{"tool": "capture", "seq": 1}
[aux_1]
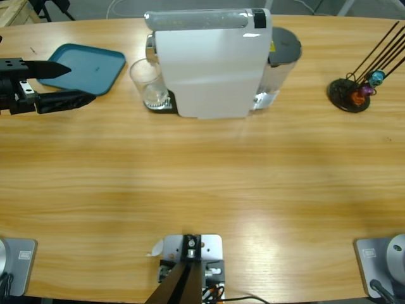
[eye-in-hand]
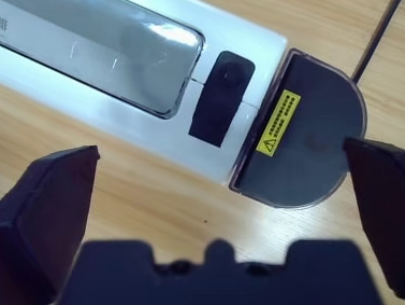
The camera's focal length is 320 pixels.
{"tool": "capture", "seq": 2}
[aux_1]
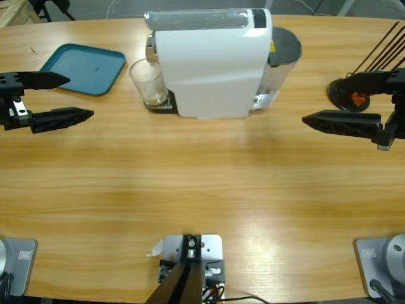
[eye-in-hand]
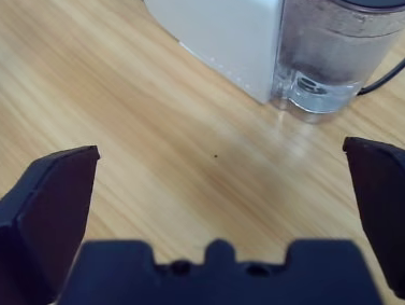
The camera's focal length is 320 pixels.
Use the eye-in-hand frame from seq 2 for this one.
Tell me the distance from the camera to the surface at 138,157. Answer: 338mm.
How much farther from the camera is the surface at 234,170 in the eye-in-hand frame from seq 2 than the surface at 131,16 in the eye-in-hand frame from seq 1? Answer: 145mm.
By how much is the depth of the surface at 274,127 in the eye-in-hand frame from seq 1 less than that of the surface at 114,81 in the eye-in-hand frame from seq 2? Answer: 152mm.
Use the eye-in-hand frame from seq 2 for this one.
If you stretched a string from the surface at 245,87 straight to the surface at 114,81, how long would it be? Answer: 150mm.
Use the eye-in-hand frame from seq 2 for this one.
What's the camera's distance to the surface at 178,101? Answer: 351mm.
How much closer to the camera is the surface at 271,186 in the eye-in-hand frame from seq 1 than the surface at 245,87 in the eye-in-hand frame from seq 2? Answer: 111mm.
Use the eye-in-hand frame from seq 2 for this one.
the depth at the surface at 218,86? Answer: 349mm.
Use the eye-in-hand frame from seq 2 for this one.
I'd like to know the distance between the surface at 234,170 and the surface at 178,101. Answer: 98mm.
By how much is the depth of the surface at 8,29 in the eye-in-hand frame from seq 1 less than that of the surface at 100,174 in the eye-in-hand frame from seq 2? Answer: 155mm.
